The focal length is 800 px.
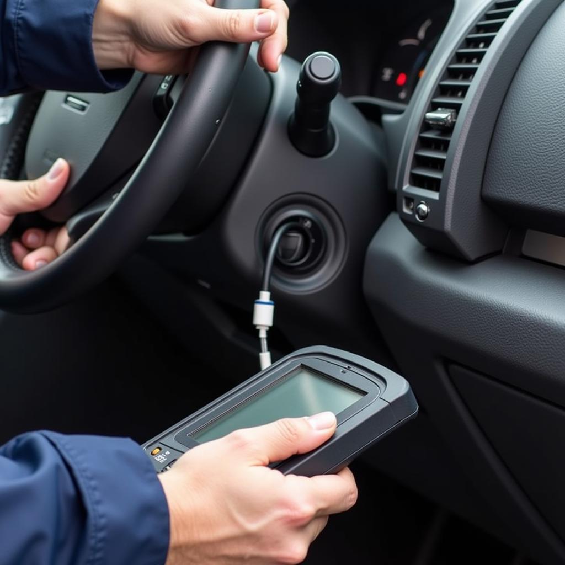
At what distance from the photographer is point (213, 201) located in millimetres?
876

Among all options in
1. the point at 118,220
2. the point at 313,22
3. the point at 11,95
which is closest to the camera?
the point at 118,220

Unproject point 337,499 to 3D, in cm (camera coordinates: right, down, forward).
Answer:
(4, 16, 58)

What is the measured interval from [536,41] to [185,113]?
1.11ft

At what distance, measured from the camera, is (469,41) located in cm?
79

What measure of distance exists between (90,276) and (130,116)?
210 millimetres

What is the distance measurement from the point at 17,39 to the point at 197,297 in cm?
46

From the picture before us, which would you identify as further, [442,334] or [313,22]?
[313,22]

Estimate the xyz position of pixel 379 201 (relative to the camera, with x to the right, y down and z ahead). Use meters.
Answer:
(0.11, -0.09, 0.92)

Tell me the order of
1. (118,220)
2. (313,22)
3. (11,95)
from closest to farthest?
(118,220), (11,95), (313,22)

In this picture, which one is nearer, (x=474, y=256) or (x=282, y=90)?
(x=474, y=256)

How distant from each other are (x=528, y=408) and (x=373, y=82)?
598 millimetres

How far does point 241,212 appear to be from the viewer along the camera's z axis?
0.88 m

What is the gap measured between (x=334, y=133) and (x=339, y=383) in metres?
0.33

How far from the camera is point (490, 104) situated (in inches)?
29.1

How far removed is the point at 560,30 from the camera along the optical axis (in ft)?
2.39

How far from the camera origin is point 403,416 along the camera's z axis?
611 mm

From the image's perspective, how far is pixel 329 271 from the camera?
911mm

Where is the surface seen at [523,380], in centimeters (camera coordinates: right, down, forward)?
(21, 9, 69)

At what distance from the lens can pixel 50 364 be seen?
123cm

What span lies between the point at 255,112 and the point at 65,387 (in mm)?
603

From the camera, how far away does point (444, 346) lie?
30.2 inches
